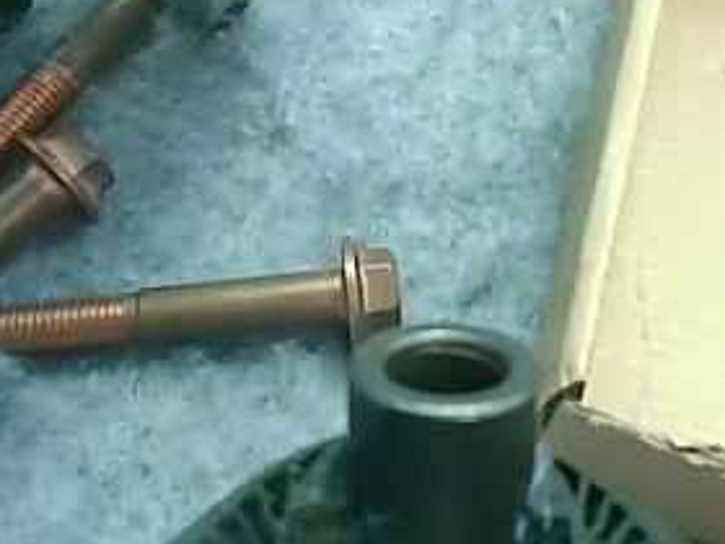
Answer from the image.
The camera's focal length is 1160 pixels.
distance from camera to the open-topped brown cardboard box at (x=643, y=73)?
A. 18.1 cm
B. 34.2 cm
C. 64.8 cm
A. 18.1 cm
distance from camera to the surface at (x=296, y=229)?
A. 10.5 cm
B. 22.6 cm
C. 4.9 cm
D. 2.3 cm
B. 22.6 cm
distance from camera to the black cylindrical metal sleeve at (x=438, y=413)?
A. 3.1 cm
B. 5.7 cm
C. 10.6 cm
C. 10.6 cm
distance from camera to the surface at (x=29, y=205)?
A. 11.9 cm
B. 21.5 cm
B. 21.5 cm
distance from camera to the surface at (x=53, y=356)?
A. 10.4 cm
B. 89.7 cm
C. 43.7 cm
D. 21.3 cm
D. 21.3 cm
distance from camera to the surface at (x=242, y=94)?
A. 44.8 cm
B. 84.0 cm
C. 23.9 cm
C. 23.9 cm
